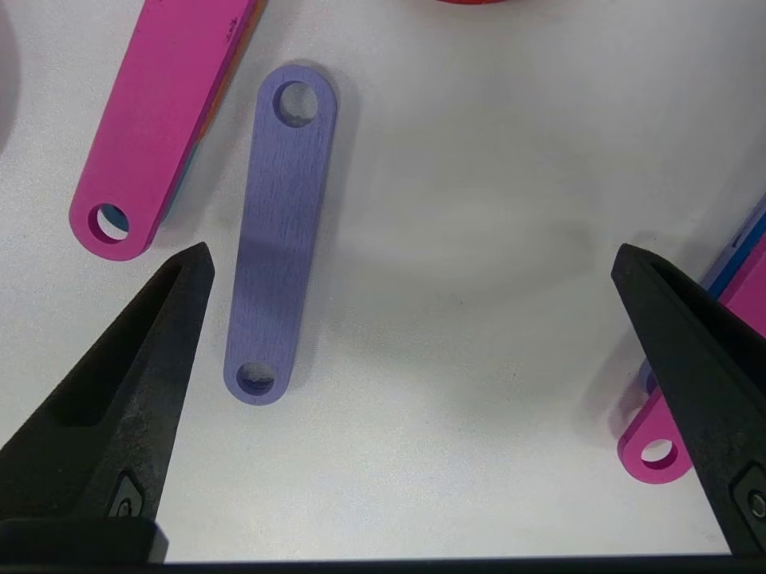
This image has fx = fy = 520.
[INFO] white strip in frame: 0
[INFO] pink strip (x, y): (156, 128)
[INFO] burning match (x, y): not found
